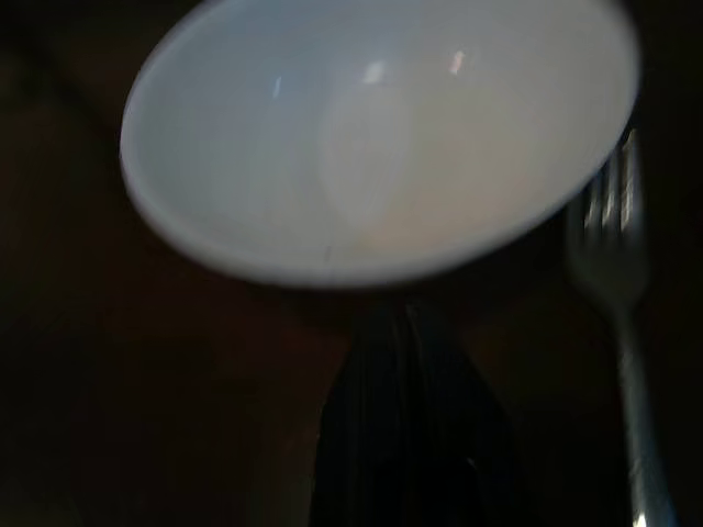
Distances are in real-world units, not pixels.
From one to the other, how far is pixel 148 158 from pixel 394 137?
0.298ft

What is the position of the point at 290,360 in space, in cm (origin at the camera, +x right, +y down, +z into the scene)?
(-2.0, 3.3, 14.2)

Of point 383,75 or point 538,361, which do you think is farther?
point 383,75

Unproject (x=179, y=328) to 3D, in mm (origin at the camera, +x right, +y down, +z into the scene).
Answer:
(-61, 25, 156)

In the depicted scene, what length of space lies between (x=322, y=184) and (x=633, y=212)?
107 mm

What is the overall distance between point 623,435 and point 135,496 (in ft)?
0.461

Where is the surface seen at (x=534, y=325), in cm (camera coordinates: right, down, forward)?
(5.3, 2.0, 12.9)

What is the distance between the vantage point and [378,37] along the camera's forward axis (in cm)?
18.5

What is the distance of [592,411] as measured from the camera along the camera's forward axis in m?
0.117

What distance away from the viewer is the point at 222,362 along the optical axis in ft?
0.481

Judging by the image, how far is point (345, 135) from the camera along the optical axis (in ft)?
0.594

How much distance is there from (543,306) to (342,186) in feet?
0.273

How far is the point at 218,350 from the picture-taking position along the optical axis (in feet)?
0.488

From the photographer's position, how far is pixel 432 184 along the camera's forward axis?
6.44 inches

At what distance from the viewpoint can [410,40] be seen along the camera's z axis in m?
0.184

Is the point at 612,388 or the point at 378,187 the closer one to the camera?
the point at 612,388

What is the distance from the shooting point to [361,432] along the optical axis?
6.6 cm

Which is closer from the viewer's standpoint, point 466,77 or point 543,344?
point 543,344

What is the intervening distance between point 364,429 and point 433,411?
0.036ft

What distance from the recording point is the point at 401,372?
0.077 metres
